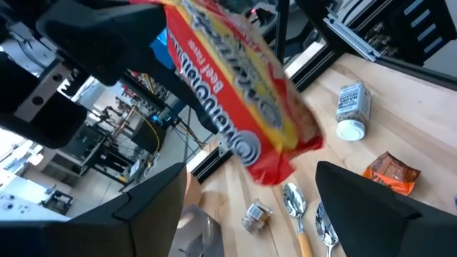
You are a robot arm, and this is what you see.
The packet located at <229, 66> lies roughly 5 cm from the fingertips.
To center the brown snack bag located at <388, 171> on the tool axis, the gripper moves 20 cm right and 10 cm down.
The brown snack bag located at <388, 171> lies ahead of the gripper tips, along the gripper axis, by 17 cm.
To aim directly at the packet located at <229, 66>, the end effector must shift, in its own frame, up.
